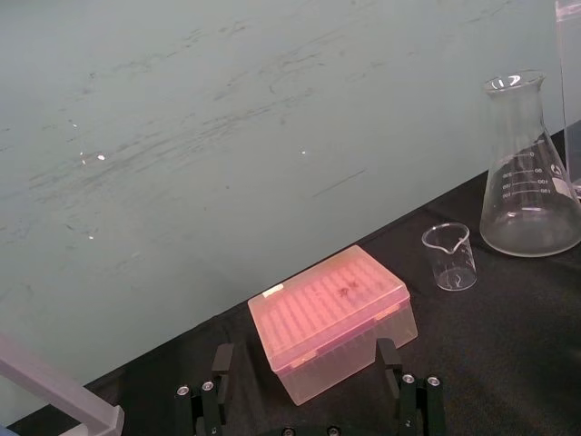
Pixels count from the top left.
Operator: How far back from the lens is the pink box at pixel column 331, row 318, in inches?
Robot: 10.8 in
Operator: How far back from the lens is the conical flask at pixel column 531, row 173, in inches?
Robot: 11.6 in
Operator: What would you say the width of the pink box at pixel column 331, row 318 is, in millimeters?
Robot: 115 mm
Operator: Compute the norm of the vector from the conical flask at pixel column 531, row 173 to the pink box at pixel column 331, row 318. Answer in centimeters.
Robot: 20.3 cm
